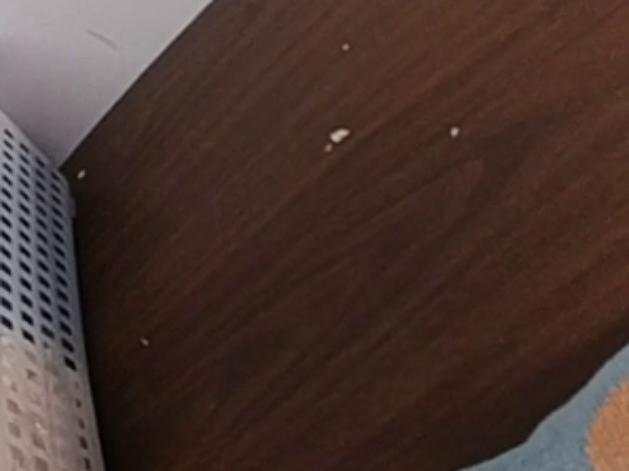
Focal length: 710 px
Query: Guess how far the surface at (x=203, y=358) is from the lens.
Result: Approximately 28.4 centimetres.
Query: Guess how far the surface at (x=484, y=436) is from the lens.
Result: Approximately 19.2 centimetres.
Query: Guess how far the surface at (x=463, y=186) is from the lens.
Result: Approximately 23.2 centimetres.
